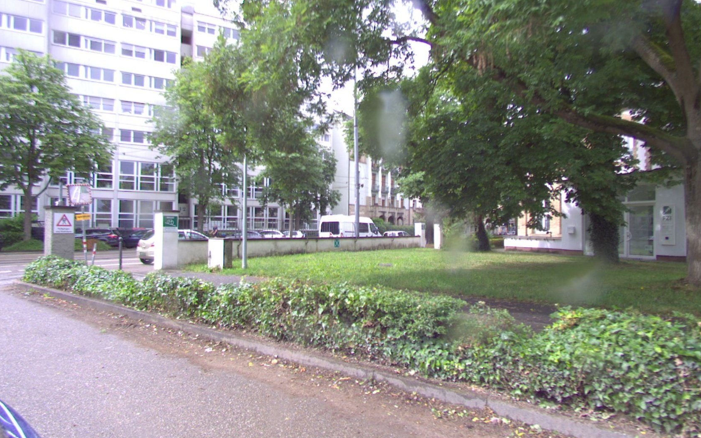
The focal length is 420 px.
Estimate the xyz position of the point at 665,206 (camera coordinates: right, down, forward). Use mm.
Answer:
(13025, -508, 17428)

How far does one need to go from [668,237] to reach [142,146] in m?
42.4

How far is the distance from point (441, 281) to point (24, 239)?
29961mm

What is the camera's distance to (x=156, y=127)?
128 ft

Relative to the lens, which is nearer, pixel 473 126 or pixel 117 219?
pixel 473 126

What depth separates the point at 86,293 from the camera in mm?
7462

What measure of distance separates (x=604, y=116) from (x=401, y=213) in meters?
67.8

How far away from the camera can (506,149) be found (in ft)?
44.4

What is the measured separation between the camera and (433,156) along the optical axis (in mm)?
13456

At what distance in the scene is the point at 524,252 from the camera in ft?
70.1

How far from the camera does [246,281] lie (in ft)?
32.6

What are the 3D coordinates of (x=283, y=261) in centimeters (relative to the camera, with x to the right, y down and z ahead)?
(-230, 144, 1448)

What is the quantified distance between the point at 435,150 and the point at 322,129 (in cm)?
442

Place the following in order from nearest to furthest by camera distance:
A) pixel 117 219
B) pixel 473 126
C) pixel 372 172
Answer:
pixel 473 126 < pixel 117 219 < pixel 372 172

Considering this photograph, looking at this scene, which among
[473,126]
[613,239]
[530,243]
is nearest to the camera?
[473,126]

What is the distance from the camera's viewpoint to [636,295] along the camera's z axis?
6.81 metres

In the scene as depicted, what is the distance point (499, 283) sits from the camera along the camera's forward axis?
8.65m

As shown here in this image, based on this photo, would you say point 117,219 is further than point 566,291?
Yes

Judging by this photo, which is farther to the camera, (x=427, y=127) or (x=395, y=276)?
(x=427, y=127)

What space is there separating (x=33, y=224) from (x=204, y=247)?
28.2 metres

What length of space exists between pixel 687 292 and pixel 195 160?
135ft

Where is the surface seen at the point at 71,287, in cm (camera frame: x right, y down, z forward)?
(-532, 128, 798)

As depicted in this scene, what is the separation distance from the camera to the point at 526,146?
11.3 m
